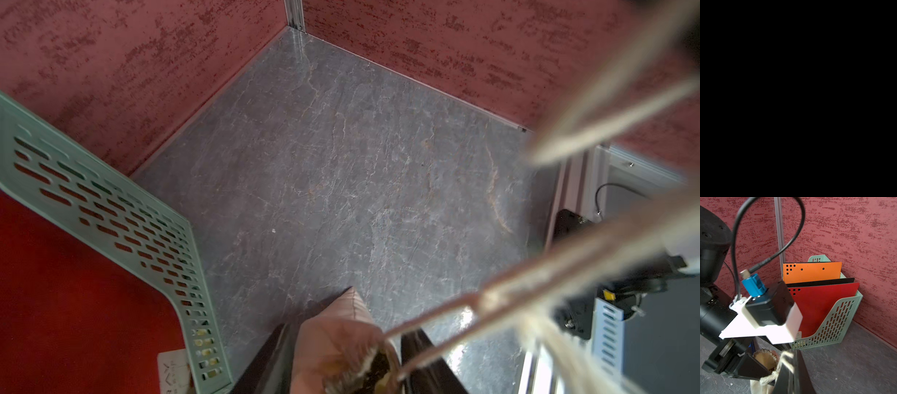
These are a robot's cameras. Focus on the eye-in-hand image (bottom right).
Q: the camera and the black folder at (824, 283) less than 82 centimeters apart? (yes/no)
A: yes
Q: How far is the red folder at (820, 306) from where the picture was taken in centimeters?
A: about 38.2 centimeters
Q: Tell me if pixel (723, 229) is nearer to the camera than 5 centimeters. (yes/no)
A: no
